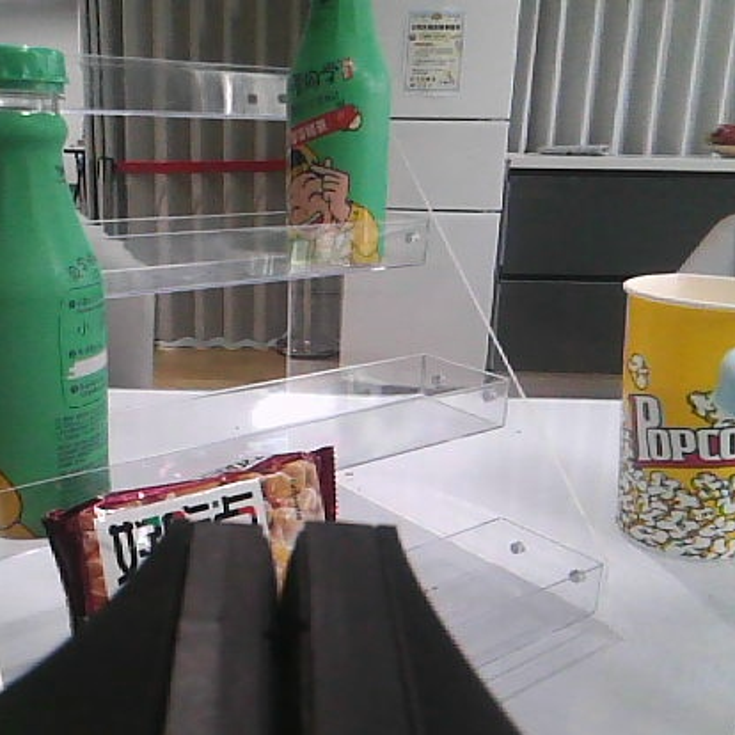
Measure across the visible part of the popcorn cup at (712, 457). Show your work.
True size ≈ 19.6 cm
Edge pixels: (705, 557), (727, 277)
Size in the image = sqrt((727 - 705)^2 + (557 - 277)^2) = 281 px
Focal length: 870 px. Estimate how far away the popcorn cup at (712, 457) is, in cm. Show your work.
Distance = focal length * true size / size in the image = 870 * 19.6 / 281 = 60.7 cm
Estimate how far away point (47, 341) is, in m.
0.36
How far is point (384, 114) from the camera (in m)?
0.54
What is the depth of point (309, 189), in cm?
54.2
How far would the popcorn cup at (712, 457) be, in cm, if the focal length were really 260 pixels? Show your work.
Distance = focal length * true size / size in the image = 260 * 19.6 / 281 = 18.1 cm
